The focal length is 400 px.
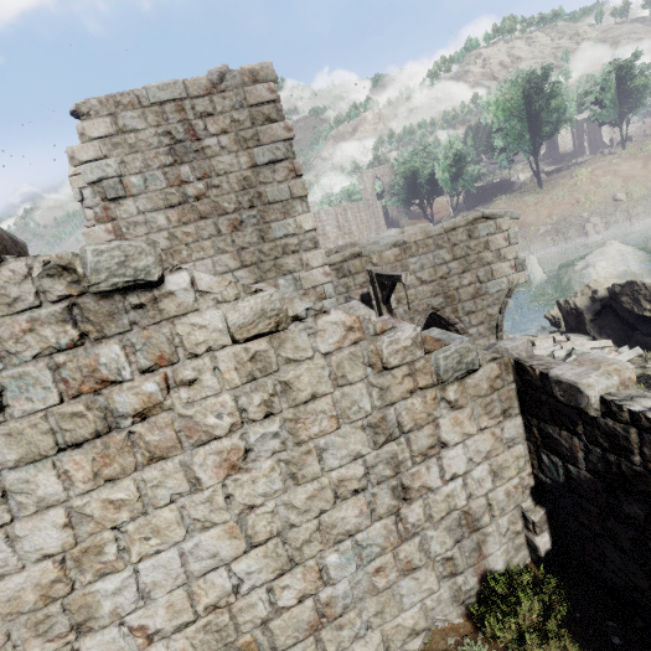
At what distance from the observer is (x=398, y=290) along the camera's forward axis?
435 inches

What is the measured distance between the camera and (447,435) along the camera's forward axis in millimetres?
5620

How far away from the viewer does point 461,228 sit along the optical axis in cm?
1104

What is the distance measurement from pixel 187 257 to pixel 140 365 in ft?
16.9

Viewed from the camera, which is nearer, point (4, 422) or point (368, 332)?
point (4, 422)

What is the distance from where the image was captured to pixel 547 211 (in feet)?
129

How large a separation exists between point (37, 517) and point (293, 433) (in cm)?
261

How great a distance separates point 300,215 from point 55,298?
6.04m

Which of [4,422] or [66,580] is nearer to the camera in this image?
[4,422]

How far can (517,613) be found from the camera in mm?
5594

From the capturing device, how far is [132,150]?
26.7 ft

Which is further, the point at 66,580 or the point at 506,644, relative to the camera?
the point at 506,644

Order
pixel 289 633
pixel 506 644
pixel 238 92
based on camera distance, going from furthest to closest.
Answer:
pixel 238 92, pixel 506 644, pixel 289 633

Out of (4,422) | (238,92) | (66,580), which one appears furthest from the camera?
(238,92)

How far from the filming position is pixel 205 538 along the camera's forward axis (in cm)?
462

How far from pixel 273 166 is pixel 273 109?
1.22 m

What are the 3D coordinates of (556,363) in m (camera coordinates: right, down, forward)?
(3.29, 0.53, 5.68)

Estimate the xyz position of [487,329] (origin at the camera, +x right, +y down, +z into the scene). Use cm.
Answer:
(484, 7, 1182)

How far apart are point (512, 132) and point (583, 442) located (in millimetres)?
43599

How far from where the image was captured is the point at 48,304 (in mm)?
3825

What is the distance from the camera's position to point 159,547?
4.47 meters

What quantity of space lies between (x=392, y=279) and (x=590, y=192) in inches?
1598

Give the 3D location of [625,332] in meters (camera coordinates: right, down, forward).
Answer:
(9.05, 0.19, 11.93)
